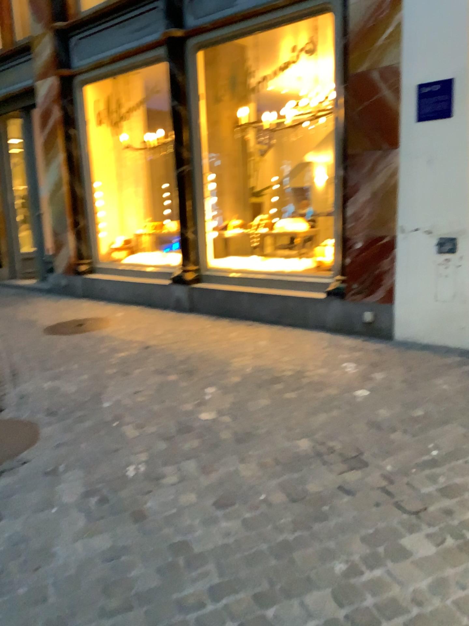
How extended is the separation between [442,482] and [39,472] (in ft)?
6.27

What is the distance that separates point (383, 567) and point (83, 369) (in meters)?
2.95

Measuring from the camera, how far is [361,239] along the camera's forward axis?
4.64m

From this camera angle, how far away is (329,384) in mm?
3527

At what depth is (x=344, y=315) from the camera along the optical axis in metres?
4.86

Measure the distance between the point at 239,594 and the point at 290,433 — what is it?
3.88 ft

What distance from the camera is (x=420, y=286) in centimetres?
430

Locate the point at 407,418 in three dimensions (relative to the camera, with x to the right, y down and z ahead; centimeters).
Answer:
(98, 63, 293)

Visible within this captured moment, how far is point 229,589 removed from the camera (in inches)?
68.3

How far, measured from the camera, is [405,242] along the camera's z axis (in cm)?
432

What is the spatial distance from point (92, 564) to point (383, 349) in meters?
2.97

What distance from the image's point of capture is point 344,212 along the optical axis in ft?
15.9

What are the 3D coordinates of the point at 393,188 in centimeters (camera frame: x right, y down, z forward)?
(132, -97, 432)

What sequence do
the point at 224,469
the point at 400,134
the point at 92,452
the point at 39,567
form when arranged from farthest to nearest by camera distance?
the point at 400,134
the point at 92,452
the point at 224,469
the point at 39,567

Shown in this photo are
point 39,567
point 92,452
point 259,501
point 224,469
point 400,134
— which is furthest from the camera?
point 400,134

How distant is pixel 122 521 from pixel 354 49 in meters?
4.01

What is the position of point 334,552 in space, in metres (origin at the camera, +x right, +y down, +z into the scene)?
(0.36, 0.89, 1.88)

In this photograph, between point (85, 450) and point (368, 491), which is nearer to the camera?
point (368, 491)

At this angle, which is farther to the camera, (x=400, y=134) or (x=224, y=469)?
(x=400, y=134)

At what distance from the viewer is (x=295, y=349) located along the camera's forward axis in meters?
4.32

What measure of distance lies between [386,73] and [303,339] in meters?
2.28

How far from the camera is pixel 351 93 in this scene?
442cm

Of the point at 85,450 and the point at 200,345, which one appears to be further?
the point at 200,345
